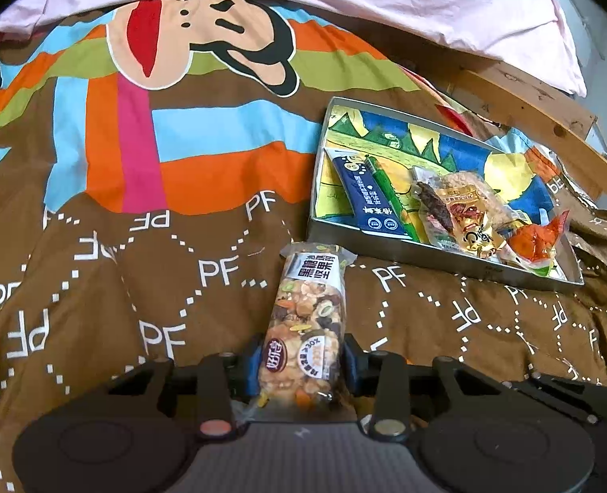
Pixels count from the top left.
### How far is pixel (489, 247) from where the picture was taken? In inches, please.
About 10.4 in.

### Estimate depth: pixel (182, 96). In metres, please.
About 0.284 m.

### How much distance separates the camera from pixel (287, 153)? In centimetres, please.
About 31.1 cm.

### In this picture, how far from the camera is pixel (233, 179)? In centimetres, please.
About 27.8 cm.

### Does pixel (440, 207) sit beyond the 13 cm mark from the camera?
Yep.

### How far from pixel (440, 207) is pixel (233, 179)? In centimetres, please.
About 21.2 cm.

